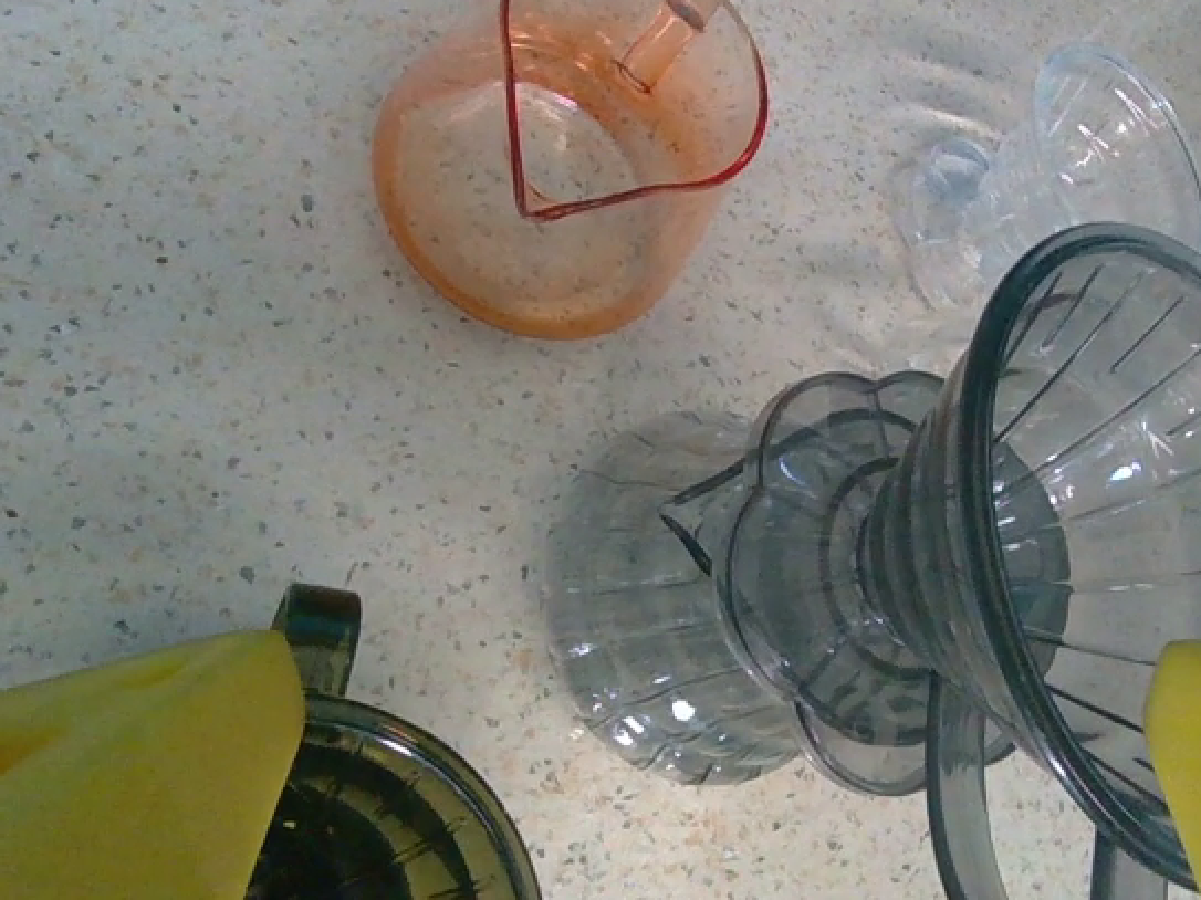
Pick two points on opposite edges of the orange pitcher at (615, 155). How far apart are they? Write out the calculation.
Physical size ≈ 10.9 cm
Edge pixels: (473, 13), (698, 238)
Size in pixels = √((698 - 473)² + (238 - 13)²) = 318 px
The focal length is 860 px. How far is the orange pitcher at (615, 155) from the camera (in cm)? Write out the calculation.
Distance from the camera = focal length · physical size / size in pixels = 860 · 10.9 / 318 = 29.5 cm
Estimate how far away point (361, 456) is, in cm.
23.9
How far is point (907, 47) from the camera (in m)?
0.41
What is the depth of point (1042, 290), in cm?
14.2
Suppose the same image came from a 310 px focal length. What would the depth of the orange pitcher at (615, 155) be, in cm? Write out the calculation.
Distance from the camera = focal length · physical size / size in pixels = 310 · 10.9 / 318 = 10.6 cm
